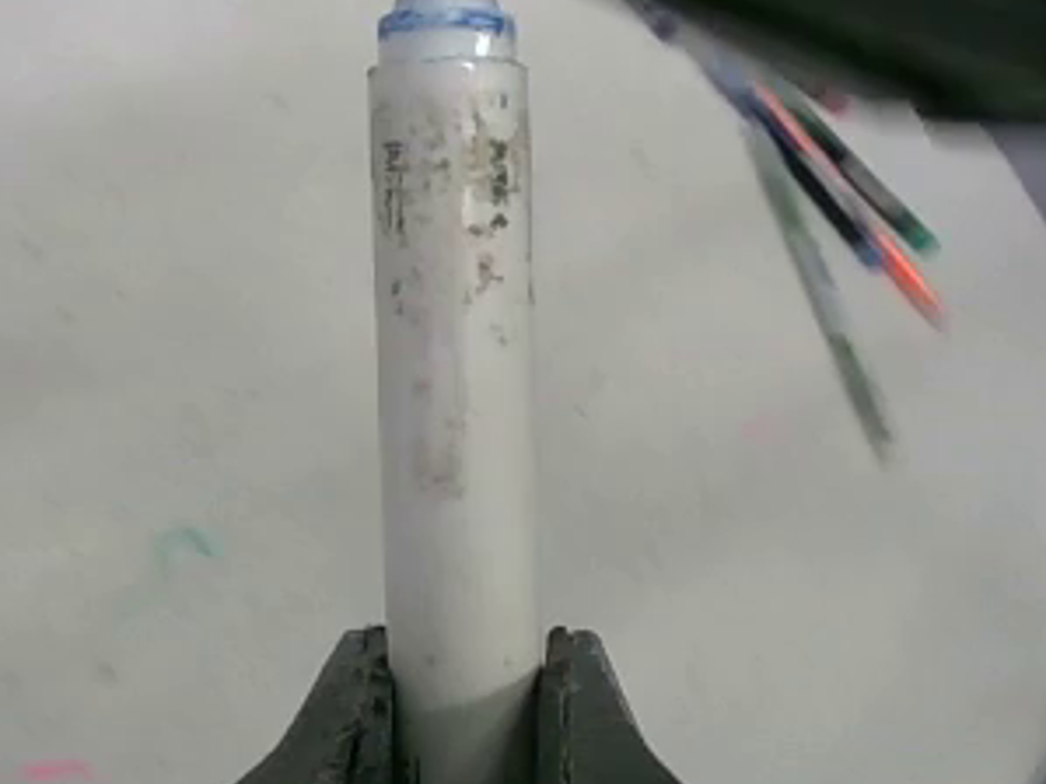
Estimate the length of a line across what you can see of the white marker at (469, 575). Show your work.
Actual span ≈ 1.3 cm
Endpoints: (385, 577), (532, 574)
Span in the image = √((532 − 385)² + (577 − 574)²) = 147 px
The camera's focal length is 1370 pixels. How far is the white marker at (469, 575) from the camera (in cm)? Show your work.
Depth = focal length × actual span ÷ span in the image = 1370 × 1.3 ÷ 147 = 12.1 cm
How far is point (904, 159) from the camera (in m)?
0.662
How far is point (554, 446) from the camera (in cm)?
42.1
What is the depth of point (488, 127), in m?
0.113
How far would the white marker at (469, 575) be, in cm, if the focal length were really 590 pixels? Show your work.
Depth = focal length × actual span ÷ span in the image = 590 × 1.3 ÷ 147 = 5.2 cm
